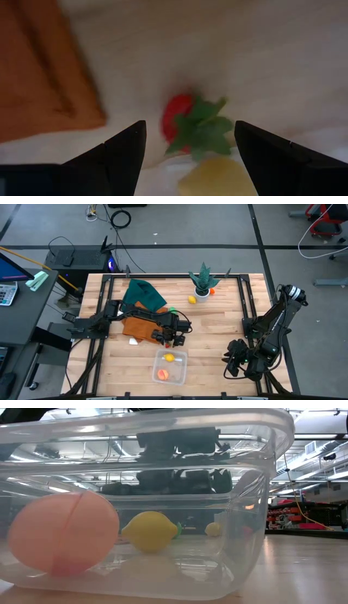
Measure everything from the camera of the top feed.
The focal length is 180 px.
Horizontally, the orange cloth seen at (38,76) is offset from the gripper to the left.
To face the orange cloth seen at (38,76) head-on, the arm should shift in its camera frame up.
